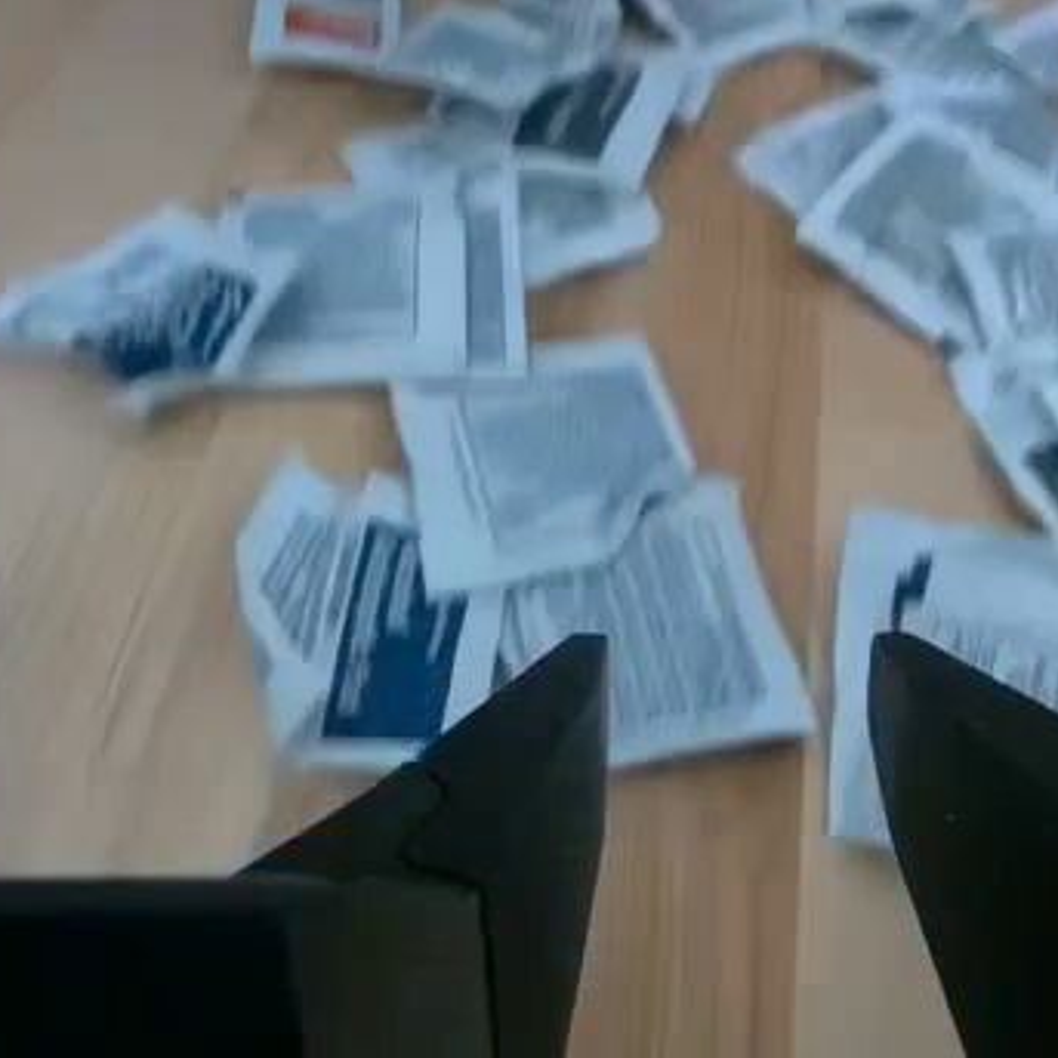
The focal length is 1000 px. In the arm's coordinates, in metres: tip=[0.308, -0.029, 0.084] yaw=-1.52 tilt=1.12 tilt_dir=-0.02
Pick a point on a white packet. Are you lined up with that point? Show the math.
White packet: pixel (547, 451)
Going straight down, the gripper lands at: (677, 878)
Error right in the image ~ -0.025 m
Error up in the image ~ 0.069 m
Image right, in the arm's axes = (cos(yaw), sin(yaw)) = (cos(-1.52), sin(-1.52)) = (0.051, -0.999)
Image up, in the arm's axes = (-sin(yaw), cos(yaw)) = (0.999, 0.051)
Move = error right * image right + error up * image up = -0.025 * (0.051, -0.999) + 0.069 * (0.999, 0.051) = (0.068, 0.028) m
New position = tip + move = (0.308, -0.029) + (0.068, 0.028) = (0.376, -0.001) m
Length of the move = sqrt(0.068**2 + 0.028**2) = 0.074 m
Lined up (within 0.02 m)? 0.074 >= 0.02, so no
